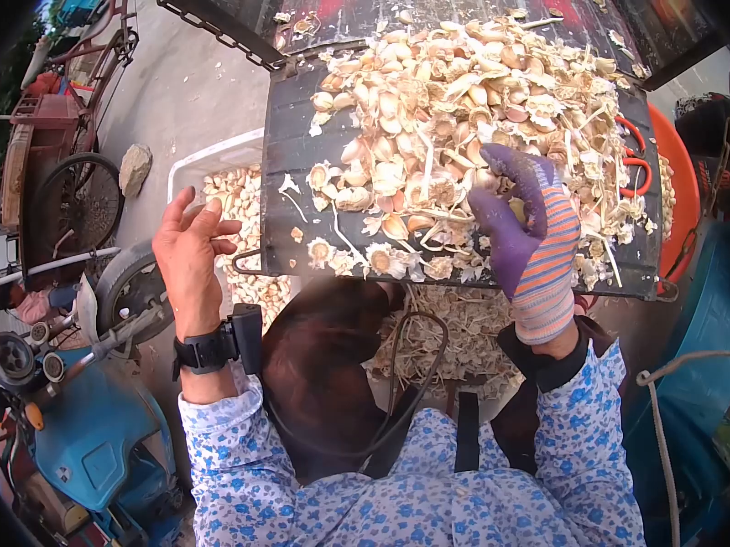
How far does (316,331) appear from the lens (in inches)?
12.83

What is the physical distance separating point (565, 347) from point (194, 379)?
31.9cm

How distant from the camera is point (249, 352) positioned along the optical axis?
0.836ft

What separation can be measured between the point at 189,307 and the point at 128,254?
0.617m

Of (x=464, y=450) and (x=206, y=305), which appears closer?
(x=206, y=305)

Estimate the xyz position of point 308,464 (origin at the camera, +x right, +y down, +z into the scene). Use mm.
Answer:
(-86, 285, 342)

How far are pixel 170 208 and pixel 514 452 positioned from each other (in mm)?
512

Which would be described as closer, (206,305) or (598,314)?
(206,305)

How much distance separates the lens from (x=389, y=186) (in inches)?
10.67

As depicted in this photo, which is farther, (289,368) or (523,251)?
(289,368)

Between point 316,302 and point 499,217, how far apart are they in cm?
29.3

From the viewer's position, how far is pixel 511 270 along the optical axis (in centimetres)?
17.0

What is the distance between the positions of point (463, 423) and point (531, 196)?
0.336m

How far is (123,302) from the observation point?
0.647 metres

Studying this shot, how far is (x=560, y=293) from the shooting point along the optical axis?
0.534 feet

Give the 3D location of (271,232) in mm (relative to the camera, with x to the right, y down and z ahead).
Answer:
(-119, -52, 340)

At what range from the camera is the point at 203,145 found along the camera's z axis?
845mm

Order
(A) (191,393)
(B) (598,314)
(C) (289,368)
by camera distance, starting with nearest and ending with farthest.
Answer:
1. (A) (191,393)
2. (C) (289,368)
3. (B) (598,314)

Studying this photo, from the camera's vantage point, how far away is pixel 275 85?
30.9 cm

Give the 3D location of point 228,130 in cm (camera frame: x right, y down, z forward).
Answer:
(-48.7, -51.4, 82.1)

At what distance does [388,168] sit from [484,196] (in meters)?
0.111

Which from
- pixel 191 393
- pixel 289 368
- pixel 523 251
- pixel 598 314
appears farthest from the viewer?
pixel 598 314

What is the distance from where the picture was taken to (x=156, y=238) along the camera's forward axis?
0.209 meters
